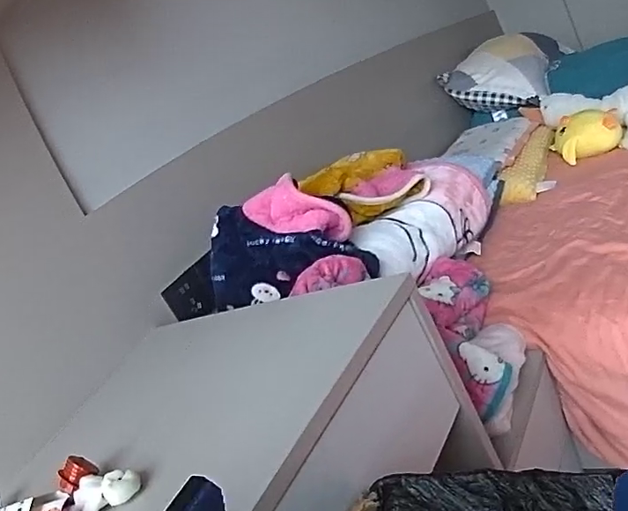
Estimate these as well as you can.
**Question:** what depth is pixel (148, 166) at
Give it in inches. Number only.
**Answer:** 36.6

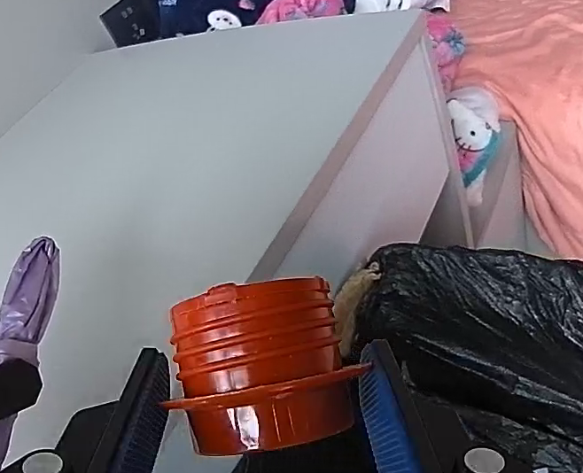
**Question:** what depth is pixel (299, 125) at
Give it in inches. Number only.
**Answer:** 14.8

